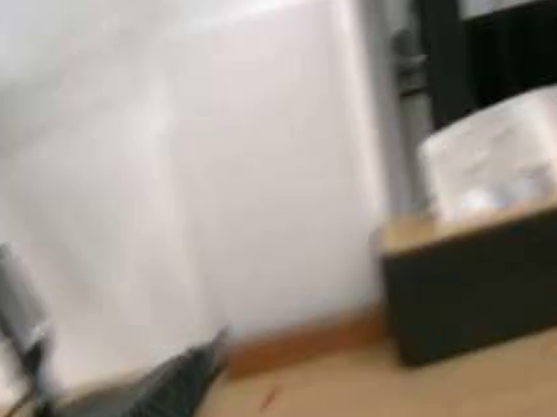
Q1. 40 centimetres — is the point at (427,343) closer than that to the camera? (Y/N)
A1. N.

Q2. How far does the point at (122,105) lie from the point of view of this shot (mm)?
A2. 613 millimetres.

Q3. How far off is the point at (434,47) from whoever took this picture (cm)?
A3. 70.0 centimetres.

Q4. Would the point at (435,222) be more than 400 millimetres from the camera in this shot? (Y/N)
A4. Y.

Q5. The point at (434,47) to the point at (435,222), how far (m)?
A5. 0.239 metres.

